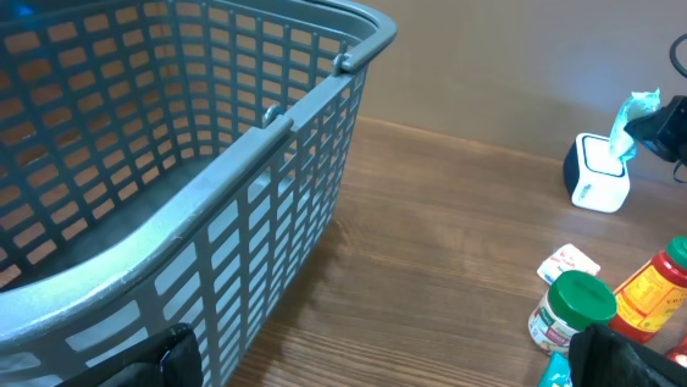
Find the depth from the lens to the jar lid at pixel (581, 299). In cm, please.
I'd estimate 41.7 centimetres.

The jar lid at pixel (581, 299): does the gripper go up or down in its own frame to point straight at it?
Move the gripper down.

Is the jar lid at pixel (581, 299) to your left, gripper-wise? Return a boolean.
False

